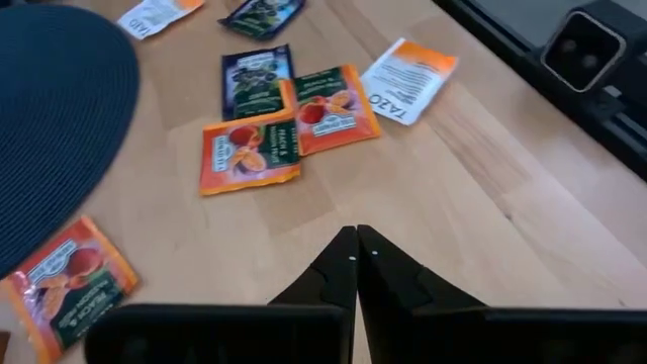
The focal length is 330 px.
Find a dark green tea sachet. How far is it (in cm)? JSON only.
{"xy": [259, 19], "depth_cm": 32.8}
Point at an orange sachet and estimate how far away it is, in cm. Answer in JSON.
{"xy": [336, 116], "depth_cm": 25.3}
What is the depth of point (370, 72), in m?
0.275
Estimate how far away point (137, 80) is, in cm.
30.3
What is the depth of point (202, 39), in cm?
32.5
